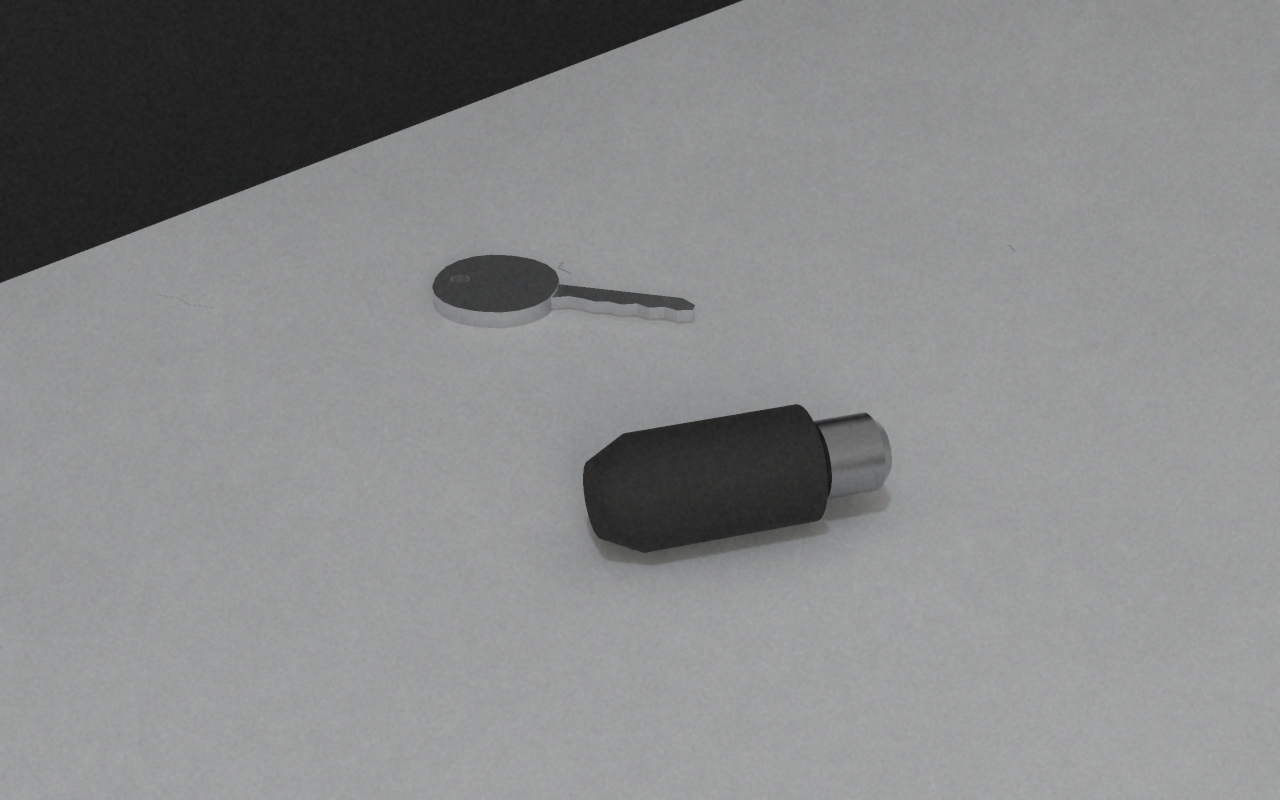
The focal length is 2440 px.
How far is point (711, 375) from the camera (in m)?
0.466
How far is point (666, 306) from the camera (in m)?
0.484
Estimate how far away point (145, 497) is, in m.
0.429
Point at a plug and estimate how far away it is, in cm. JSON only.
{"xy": [730, 476], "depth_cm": 40.4}
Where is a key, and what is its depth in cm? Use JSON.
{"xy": [533, 294], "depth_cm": 48.8}
